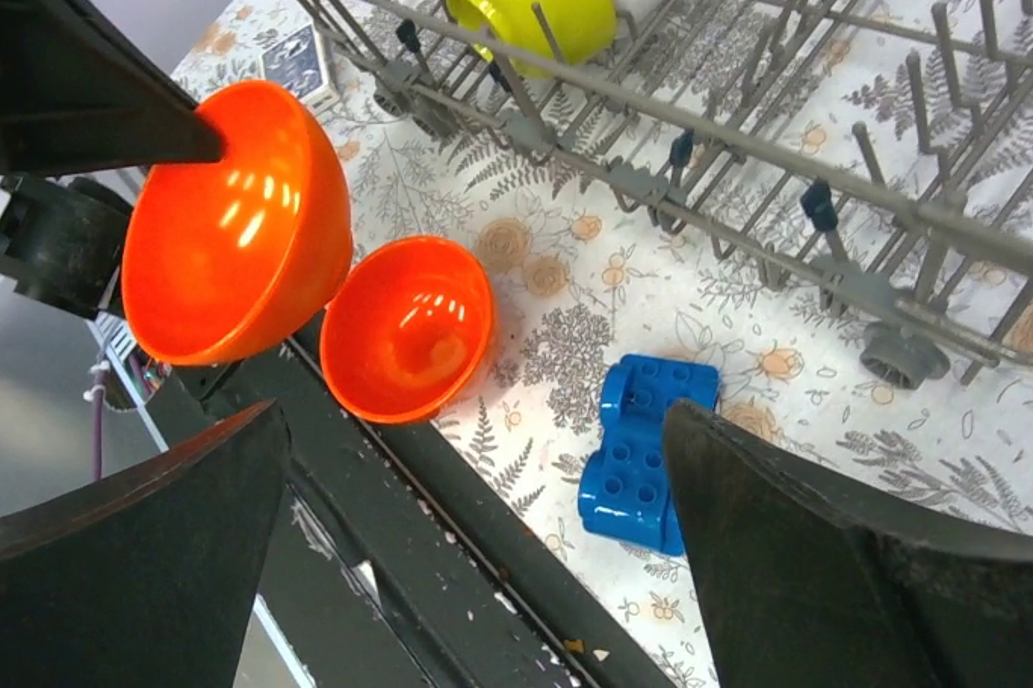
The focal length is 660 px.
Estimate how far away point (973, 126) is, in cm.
32.4
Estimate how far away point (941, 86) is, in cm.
34.4
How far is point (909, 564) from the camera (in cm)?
6.3
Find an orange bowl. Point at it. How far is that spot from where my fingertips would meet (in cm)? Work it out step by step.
Where the fingertips would meet: pixel (473, 413), depth ≈ 14.9 cm
Orange bowl: pixel (236, 250), depth ≈ 28.7 cm
Ahead = object depth − fingertip depth = 28.7 − 14.9 = 13.8 cm
Right of the fingertips ≈ -10.5 cm
Down from the fingertips ≈ -5.5 cm
Total distance = √(ahead² + right² + down²) = √(13.8² + (-10.5)² + (-5.5)²) = 18.2 cm
